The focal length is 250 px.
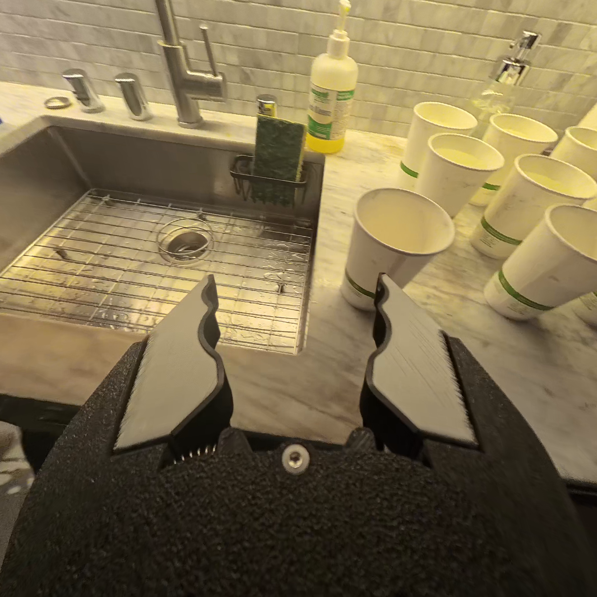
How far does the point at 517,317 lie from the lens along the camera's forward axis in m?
0.296

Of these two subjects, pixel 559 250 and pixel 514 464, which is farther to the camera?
pixel 559 250

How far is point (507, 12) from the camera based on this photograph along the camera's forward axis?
402 millimetres

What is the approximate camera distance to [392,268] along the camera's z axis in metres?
0.218

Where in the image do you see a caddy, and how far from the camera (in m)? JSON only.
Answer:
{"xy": [288, 182], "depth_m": 0.484}

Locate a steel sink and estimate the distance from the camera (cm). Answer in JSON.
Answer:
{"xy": [39, 161], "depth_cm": 50.3}

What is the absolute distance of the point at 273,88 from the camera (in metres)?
0.517

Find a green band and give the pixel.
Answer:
[360,288]

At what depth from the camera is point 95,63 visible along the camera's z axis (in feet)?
1.699

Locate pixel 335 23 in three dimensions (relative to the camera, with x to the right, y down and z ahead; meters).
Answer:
(0.064, -0.475, 0.433)

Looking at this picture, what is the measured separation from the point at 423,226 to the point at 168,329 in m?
0.246

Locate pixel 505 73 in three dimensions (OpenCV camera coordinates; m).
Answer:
(0.340, -0.370, 0.411)

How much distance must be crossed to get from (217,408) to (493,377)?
0.301 metres

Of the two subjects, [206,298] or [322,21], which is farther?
[322,21]

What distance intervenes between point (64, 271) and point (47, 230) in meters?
0.122

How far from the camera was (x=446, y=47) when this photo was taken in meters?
0.441

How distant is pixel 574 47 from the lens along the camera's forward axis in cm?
42.2

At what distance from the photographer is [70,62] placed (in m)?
0.521

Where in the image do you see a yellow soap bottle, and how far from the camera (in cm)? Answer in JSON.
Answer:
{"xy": [329, 100], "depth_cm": 42.1}

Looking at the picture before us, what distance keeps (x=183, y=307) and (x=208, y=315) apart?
1.3 centimetres
